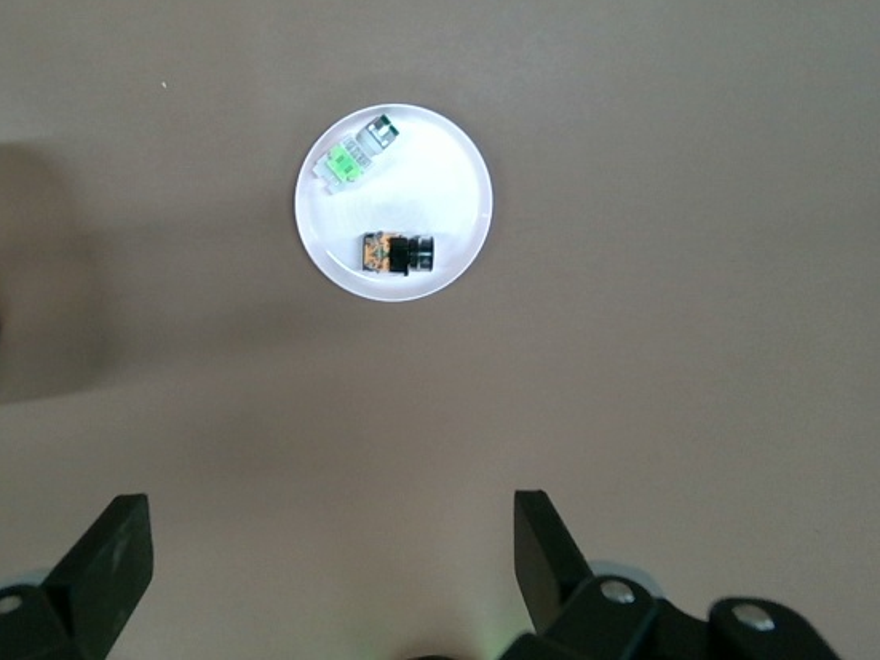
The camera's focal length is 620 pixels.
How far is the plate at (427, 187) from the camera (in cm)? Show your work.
Real size ≈ 18.5 cm
Edges: (394, 104), (394, 301)
Size in pixels = 301 − 104 = 197 px
Depth = focal length × real size ÷ size in pixels = 620 × 18.5 ÷ 197 = 58.2 cm
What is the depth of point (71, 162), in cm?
58.3
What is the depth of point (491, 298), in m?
0.615
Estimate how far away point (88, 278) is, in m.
0.609
